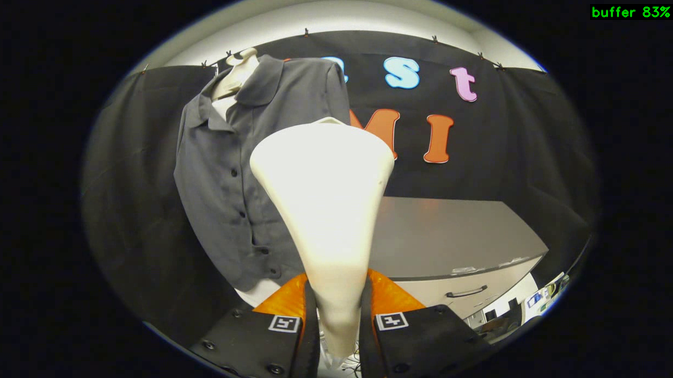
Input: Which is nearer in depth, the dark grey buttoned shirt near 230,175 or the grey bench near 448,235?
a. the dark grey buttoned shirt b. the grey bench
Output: a
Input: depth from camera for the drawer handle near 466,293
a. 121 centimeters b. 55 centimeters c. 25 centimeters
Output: c
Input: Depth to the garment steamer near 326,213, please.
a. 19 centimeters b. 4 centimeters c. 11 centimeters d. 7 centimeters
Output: c
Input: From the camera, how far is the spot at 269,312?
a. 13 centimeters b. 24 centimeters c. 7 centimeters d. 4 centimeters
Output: c
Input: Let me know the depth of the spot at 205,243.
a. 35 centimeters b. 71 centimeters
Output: a
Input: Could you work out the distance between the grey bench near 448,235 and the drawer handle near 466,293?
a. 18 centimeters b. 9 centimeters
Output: a
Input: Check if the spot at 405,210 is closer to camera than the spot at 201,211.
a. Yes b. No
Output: b
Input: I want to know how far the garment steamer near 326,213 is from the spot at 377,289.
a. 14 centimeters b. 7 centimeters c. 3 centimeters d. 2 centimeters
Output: b
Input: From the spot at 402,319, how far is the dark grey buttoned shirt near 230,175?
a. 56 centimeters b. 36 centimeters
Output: b
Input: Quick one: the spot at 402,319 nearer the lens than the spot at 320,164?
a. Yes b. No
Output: a
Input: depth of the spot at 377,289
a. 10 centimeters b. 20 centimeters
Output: a
